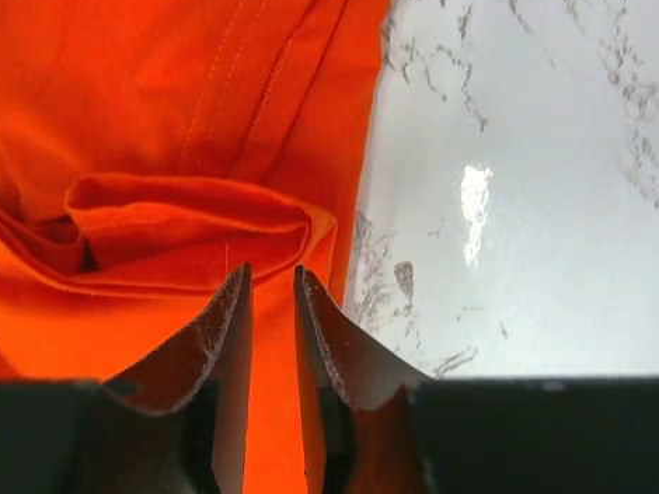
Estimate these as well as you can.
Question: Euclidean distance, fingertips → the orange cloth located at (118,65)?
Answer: ~4.1 inches

